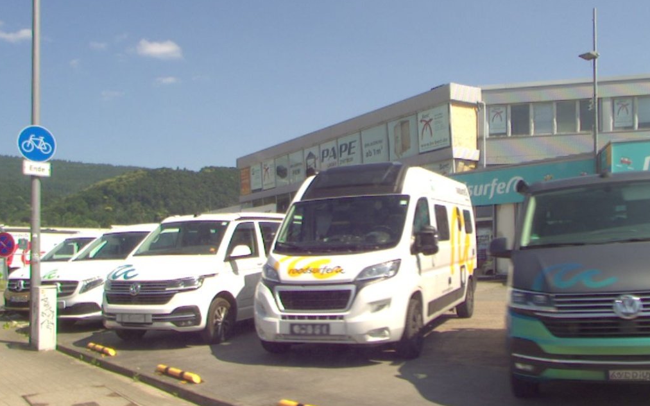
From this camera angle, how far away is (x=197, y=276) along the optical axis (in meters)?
8.98

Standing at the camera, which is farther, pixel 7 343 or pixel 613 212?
pixel 7 343

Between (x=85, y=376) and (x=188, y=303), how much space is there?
5.63 ft

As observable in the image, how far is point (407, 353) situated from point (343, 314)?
0.97 metres

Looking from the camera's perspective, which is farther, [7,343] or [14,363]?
[7,343]

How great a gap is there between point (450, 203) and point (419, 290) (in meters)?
2.75

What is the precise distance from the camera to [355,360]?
24.9 ft

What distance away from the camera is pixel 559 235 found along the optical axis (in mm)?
6774

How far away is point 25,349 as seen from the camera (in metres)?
9.93

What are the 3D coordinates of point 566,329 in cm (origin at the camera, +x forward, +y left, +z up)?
(477, -186, -93)

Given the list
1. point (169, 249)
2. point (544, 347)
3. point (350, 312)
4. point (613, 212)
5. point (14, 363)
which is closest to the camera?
point (544, 347)

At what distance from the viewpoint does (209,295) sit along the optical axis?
357 inches

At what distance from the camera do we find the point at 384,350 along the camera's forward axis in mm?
8313

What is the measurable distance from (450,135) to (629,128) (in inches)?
493

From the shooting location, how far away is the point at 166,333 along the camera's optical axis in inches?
412

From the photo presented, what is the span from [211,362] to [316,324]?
5.25 ft

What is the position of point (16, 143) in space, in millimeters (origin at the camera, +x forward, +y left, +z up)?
(10475, 5062, 924)

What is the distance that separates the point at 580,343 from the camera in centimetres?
472

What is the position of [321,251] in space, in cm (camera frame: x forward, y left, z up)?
(782, 5, -58)

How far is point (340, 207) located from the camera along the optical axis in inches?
402

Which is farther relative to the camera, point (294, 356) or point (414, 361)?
point (294, 356)

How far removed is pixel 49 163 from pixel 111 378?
4.74 m

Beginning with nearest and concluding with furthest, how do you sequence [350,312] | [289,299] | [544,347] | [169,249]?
[544,347]
[350,312]
[289,299]
[169,249]
